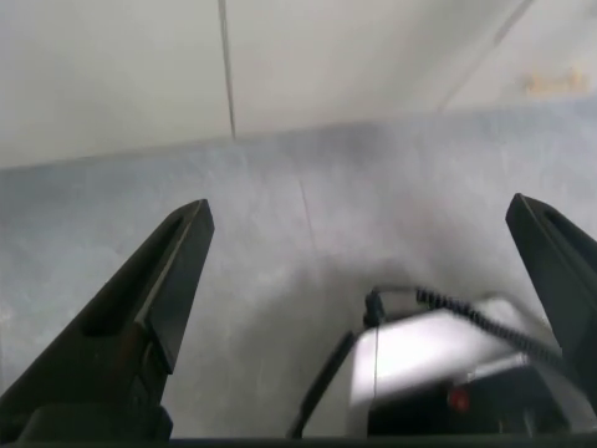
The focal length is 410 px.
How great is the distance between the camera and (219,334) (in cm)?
75.0

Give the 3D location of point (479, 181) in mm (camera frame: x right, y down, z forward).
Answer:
(416, -99, 904)

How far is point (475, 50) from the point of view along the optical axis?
599mm

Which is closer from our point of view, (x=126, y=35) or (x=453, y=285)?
(x=126, y=35)

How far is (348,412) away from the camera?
0.50m

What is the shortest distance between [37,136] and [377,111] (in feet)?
1.75

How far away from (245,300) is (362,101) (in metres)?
0.42

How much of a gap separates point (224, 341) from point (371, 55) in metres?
0.54

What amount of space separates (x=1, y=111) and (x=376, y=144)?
0.65 metres

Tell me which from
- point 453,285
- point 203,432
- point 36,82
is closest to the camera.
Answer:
point 36,82

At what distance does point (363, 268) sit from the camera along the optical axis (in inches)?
31.85

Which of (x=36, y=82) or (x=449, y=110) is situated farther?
(x=449, y=110)

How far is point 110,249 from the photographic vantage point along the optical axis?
76.2 centimetres

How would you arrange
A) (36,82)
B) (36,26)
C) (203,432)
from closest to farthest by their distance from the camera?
1. (36,26)
2. (36,82)
3. (203,432)

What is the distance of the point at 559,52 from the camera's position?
0.66m

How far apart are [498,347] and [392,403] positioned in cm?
18.0

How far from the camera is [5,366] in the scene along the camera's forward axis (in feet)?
2.28

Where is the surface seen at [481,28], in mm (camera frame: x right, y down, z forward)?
(258, -277, 549)

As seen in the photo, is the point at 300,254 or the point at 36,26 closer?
the point at 36,26

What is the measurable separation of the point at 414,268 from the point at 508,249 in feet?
0.75

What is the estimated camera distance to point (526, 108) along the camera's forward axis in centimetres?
98.7

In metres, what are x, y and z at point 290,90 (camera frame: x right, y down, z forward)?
(-0.013, -0.202, 0.616)

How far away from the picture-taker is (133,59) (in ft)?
1.60
